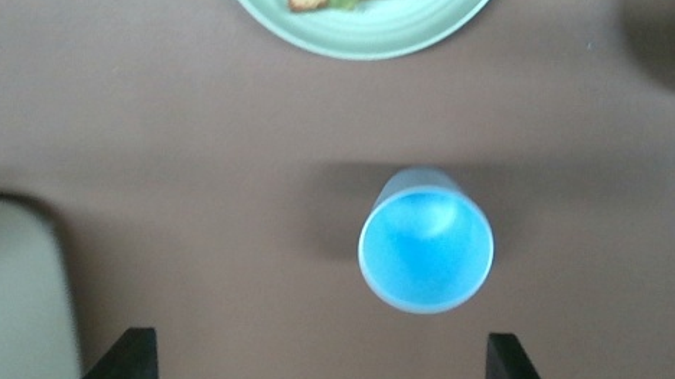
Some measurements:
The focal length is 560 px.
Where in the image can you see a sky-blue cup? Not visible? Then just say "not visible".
(426, 239)
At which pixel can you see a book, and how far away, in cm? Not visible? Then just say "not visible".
not visible
